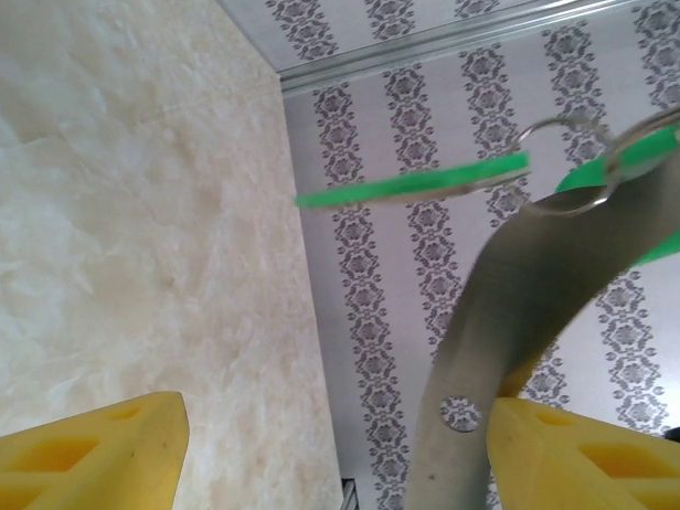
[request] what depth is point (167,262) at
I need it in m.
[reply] ~0.340 m
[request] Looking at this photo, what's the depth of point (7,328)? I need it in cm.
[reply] ~20.5 cm
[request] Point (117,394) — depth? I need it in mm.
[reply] ~265 mm
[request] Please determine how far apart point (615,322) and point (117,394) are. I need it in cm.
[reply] ~69.1 cm
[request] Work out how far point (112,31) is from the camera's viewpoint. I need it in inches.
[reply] ~12.6 in
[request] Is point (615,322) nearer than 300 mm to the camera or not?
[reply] nope
